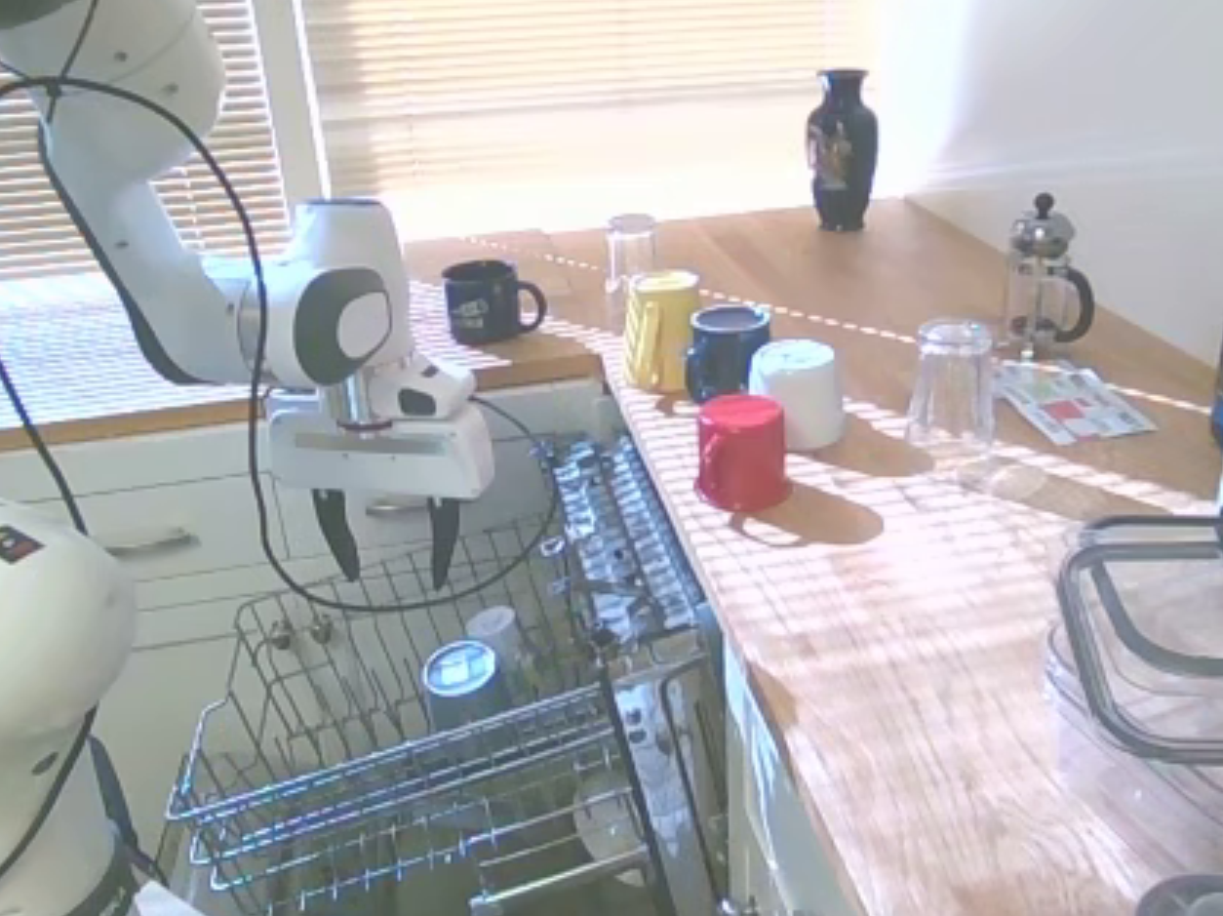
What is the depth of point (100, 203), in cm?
74.2
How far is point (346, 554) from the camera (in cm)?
103.2
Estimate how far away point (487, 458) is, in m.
0.976
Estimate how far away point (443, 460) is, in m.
0.962
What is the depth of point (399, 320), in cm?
93.6
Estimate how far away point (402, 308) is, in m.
0.935
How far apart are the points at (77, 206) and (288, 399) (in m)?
0.280
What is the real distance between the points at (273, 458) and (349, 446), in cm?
7.7
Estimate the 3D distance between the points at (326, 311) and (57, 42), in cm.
26.2
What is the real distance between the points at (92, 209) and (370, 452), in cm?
31.2
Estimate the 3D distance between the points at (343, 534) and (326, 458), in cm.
7.8
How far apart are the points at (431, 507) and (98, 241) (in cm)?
34.7
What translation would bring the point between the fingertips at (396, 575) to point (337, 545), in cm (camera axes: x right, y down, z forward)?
-5.1, -2.8, -0.9
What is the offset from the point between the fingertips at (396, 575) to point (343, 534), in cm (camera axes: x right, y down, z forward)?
-4.4, -3.9, -1.6
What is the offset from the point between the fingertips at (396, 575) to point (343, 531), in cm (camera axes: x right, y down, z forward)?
-4.4, -4.2, -1.7
